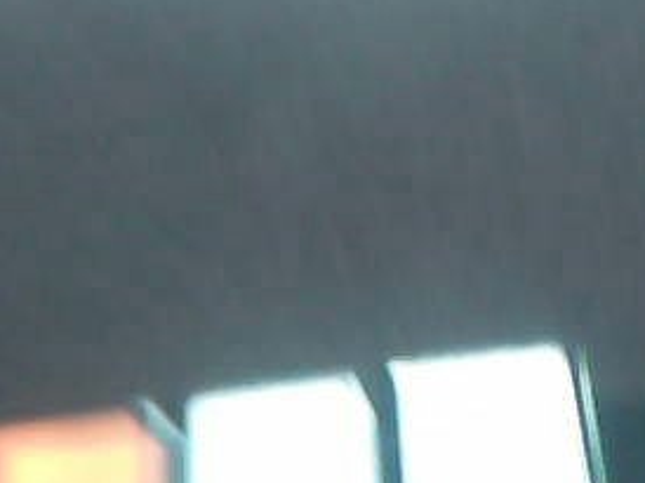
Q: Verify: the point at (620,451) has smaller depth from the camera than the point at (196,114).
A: Yes
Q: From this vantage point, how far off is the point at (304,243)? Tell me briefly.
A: Around 0.175 meters.
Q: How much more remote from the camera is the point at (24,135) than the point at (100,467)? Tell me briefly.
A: Roughly 0.089 meters farther from the camera.
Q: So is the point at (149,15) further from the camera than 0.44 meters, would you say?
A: No
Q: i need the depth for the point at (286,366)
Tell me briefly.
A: Close to 0.166 meters.
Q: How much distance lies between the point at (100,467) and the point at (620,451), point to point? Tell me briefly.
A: roughly 0.078 meters
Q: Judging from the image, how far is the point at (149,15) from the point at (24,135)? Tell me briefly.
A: Best guess: 0.031 meters.
